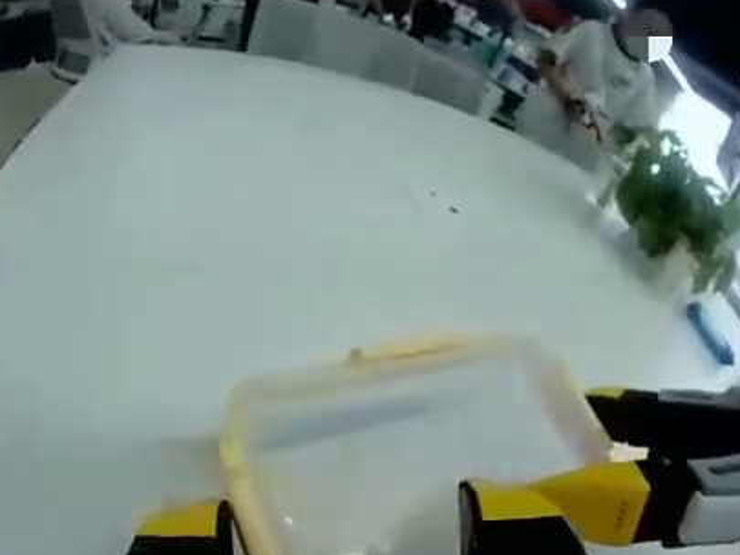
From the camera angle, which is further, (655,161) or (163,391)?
(655,161)

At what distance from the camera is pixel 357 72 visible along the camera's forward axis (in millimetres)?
879

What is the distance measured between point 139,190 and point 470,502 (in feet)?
1.064

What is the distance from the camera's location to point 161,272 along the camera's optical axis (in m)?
0.231

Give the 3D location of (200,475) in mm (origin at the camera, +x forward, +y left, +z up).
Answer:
(151, 79, -92)

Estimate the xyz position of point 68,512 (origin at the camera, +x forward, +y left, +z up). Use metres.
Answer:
(0.109, 0.134, -0.101)

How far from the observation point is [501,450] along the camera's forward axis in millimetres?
195

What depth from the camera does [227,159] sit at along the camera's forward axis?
36.4 cm

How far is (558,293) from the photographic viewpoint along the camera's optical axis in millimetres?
419

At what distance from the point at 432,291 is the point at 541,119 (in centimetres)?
133.5

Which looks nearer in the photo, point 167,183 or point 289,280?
point 289,280

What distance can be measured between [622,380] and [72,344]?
48.6 cm

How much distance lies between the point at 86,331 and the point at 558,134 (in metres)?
1.540

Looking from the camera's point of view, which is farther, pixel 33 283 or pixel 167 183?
pixel 167 183

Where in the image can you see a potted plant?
[675,198]

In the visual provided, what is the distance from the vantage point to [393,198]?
16.70 inches

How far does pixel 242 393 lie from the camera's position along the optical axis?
17.6cm

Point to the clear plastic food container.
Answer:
(382, 490)

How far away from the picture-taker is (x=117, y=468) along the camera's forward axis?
136mm

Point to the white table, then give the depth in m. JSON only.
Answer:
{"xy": [209, 207], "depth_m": 0.298}
